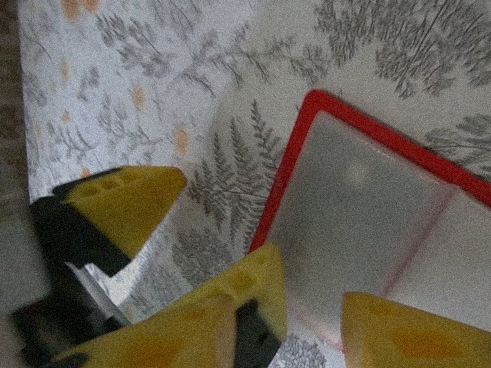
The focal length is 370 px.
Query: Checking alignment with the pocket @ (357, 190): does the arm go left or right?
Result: right
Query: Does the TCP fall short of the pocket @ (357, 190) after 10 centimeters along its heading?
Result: no
